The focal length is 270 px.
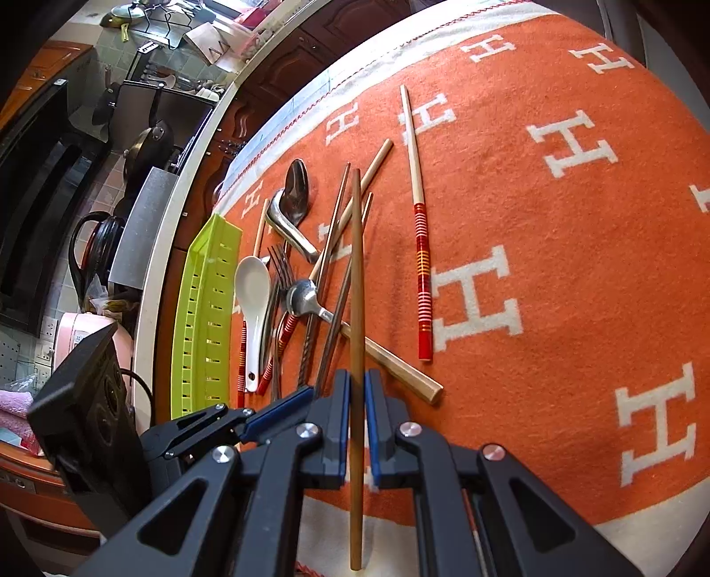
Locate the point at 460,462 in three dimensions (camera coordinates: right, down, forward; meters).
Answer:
(0.031, 0.047, 0.067)

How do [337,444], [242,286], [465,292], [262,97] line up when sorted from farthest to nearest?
[262,97] > [242,286] > [465,292] > [337,444]

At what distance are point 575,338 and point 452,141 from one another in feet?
0.46

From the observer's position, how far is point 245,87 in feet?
2.52

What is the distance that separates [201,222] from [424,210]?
61.3cm

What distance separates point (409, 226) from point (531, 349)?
0.326 feet

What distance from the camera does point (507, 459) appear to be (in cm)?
6.1

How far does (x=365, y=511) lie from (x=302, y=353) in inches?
4.59

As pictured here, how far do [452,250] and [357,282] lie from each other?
5.4 cm

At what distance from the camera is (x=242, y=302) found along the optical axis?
0.804ft

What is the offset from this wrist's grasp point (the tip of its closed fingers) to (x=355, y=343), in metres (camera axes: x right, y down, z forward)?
(-0.002, -0.018, 0.000)

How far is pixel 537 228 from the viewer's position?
0.11 meters

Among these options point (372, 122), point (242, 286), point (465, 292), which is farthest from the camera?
point (242, 286)

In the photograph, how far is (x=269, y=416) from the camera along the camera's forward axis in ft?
0.48

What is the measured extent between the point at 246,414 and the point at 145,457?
0.08m

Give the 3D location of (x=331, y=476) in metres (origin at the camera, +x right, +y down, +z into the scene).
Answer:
(-0.007, 0.048, 0.065)

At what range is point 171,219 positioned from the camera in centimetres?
48.6

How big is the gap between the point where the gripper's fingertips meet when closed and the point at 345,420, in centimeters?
4.5

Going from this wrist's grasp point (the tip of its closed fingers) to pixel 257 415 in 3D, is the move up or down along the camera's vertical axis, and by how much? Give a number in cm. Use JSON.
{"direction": "down", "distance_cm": 3.1}

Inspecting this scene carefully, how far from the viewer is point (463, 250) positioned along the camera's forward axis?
5.21 inches

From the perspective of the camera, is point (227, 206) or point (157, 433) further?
point (227, 206)

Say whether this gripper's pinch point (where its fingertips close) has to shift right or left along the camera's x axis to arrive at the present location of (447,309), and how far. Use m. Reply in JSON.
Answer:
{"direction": "right", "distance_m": 0.045}

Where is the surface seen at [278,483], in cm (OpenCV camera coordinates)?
(-2.0, 4.5, 5.7)

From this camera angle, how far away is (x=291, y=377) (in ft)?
0.66

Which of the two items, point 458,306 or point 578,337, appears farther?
point 458,306

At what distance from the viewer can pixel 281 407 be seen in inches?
6.04
